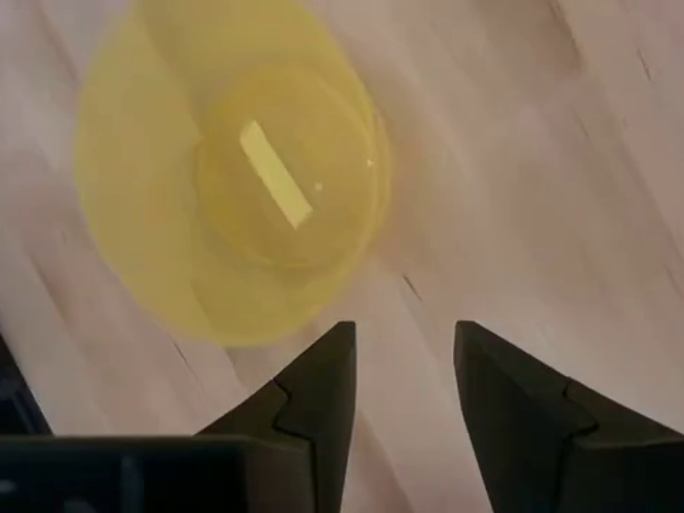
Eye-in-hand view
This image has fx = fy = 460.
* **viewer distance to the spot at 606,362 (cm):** 15
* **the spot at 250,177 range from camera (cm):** 20
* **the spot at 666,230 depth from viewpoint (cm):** 14
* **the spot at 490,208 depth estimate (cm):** 16
